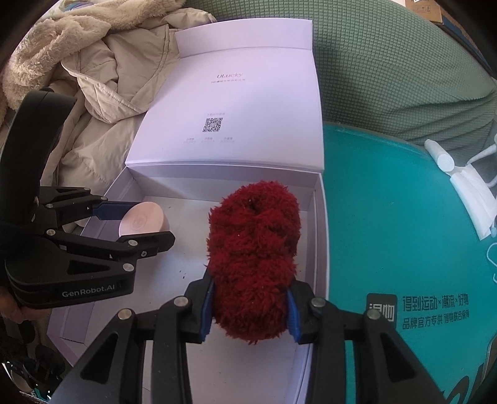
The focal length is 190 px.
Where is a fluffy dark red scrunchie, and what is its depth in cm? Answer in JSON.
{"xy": [253, 258], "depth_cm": 10.0}
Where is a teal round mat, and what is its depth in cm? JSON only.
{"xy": [404, 233], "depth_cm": 16.8}
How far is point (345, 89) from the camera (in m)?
0.280
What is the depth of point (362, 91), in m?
0.270
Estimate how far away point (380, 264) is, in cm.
15.5
